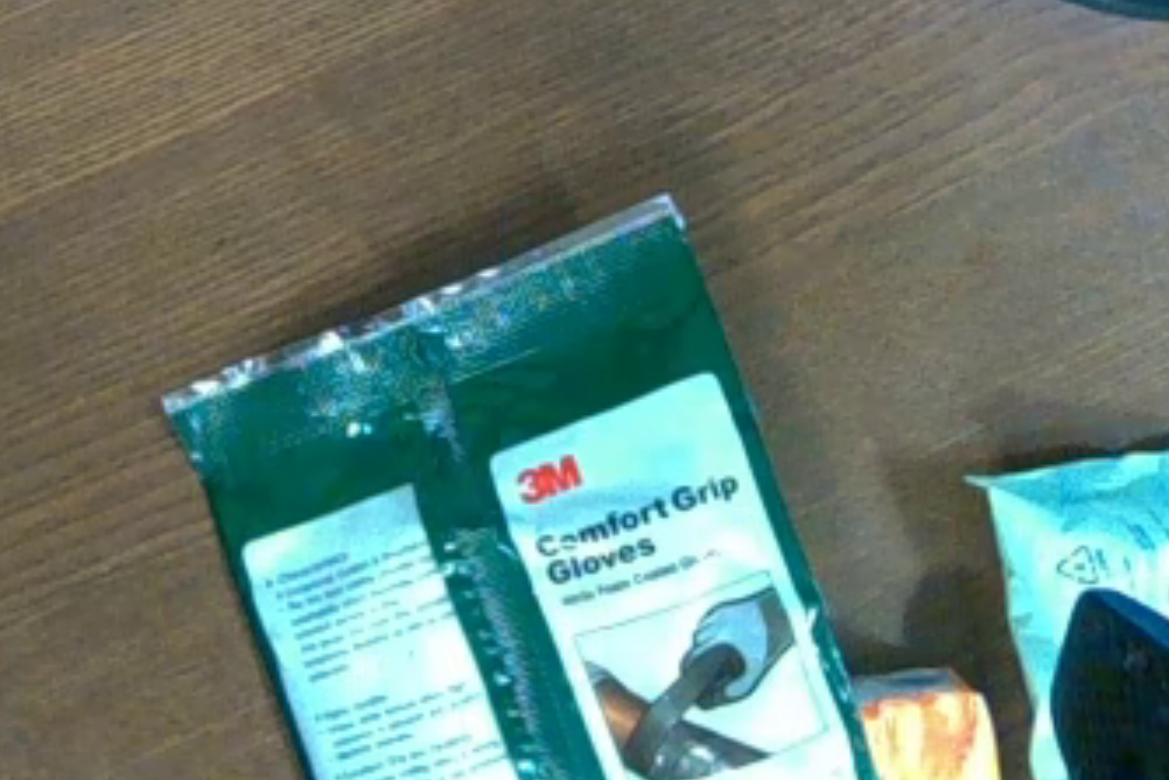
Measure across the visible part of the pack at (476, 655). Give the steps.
Actual size ≈ 13.3 cm
Edges: (292, 724), (797, 536)
Size in pixels = √((797 - 292)² + (724 - 536)²) = 539 px
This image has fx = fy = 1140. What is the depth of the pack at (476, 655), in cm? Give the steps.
Depth = focal length × actual size / size in pixels = 1140 × 13.3 / 539 = 28.1 cm
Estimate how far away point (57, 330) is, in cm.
30.9
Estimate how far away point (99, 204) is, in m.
0.314
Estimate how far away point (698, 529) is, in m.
0.269
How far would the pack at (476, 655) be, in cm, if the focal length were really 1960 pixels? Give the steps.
Depth = focal length × actual size / size in pixels = 1960 × 13.3 / 539 = 48.4 cm
